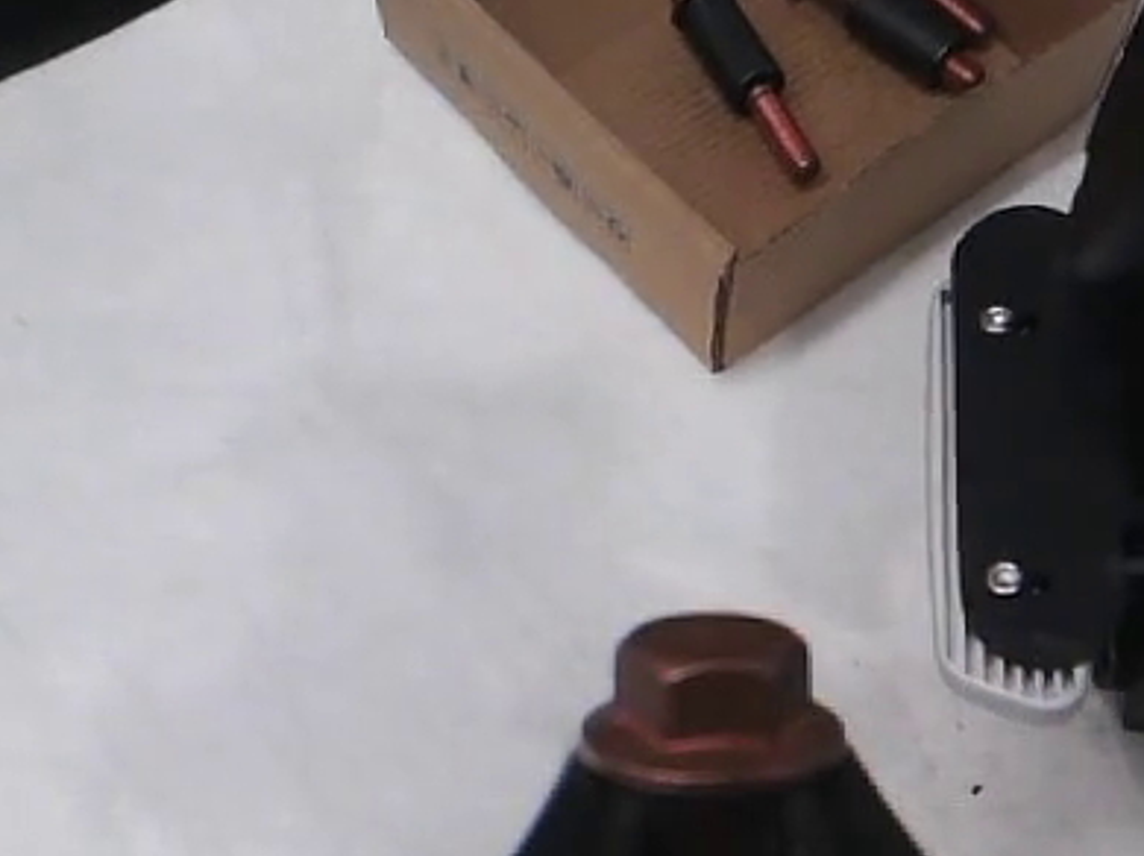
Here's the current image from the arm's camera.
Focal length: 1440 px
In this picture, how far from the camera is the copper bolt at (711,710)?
approximately 105 mm
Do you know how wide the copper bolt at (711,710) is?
approximately 16 mm
